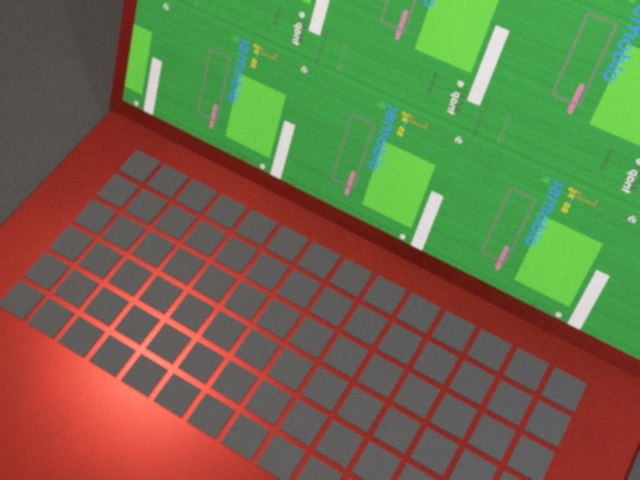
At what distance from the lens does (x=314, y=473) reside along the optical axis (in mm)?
365

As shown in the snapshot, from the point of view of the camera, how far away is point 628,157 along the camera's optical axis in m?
0.352

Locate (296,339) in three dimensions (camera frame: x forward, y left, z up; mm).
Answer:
(398, 11, -48)

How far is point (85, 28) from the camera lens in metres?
0.523

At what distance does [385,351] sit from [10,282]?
190 mm

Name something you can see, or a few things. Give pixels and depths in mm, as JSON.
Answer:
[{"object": "laptop", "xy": [337, 250], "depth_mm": 425}]

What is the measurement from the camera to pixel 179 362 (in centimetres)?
39.3

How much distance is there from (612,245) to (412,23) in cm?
13.3

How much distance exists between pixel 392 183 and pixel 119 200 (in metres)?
0.145

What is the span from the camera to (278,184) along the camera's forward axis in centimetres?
44.0

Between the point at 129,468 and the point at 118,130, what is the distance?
0.629ft

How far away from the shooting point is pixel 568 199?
371mm

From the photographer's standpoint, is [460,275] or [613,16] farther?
[460,275]

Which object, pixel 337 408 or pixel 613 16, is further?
pixel 337 408

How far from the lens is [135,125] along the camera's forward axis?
0.467 m

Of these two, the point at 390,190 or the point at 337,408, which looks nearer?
the point at 337,408

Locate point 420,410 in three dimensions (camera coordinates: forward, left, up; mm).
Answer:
(380, -46, -78)

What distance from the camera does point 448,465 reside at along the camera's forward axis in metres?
0.368
